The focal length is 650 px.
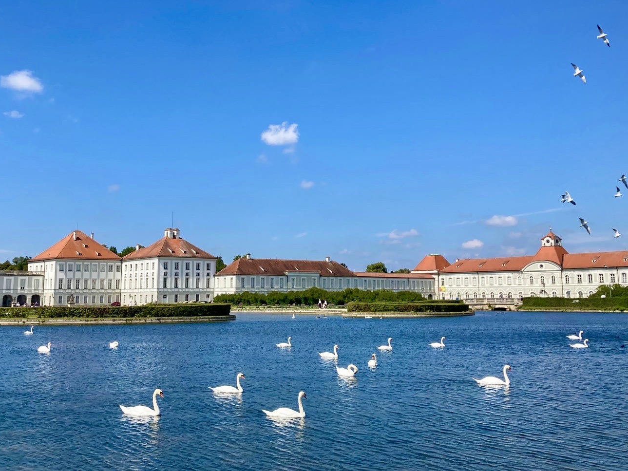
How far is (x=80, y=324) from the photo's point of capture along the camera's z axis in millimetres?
54708

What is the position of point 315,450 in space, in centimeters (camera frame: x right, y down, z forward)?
(2, 503, 1521)

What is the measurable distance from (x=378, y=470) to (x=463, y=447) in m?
2.89

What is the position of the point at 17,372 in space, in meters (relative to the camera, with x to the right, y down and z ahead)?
(-12.53, 5.81, 26.33)

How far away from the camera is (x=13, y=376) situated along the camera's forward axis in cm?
2515

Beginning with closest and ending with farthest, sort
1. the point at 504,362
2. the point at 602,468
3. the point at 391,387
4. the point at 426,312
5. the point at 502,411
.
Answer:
the point at 602,468, the point at 502,411, the point at 391,387, the point at 504,362, the point at 426,312

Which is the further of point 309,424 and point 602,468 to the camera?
point 309,424

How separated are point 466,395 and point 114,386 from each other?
41.0 ft

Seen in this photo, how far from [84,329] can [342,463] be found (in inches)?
1657

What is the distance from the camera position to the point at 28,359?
30.8 metres

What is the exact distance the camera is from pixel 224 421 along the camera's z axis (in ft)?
58.5

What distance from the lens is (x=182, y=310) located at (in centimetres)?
6115

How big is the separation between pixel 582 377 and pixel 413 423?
1209cm

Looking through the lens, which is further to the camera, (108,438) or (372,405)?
(372,405)

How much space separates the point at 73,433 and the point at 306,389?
9.17m

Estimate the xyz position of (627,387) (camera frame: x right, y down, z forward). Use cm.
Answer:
(1128, 552, 2462)

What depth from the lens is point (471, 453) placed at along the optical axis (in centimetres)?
1512

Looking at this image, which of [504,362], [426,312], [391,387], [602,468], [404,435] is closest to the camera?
[602,468]

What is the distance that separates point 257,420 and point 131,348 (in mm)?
20551

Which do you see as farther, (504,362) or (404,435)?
(504,362)

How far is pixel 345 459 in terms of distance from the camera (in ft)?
47.7

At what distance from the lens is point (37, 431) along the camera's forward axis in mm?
16332

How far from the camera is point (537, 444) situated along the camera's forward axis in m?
16.0
